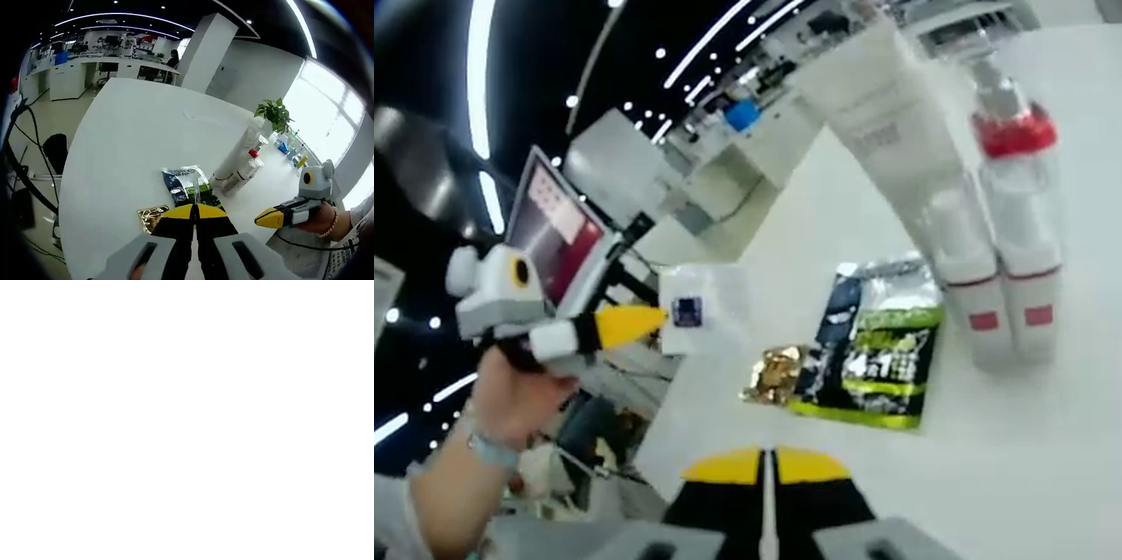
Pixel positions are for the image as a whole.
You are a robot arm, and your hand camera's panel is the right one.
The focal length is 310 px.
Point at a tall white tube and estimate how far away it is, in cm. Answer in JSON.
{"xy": [979, 291], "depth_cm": 11.6}
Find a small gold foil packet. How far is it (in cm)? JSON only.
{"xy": [772, 374], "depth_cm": 29.6}
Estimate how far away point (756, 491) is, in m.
0.077
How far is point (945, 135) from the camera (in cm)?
10.5
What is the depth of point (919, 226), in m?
0.145
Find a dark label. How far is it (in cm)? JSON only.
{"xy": [694, 312], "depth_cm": 20.5}
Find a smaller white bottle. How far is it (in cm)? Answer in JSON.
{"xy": [961, 262], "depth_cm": 11.0}
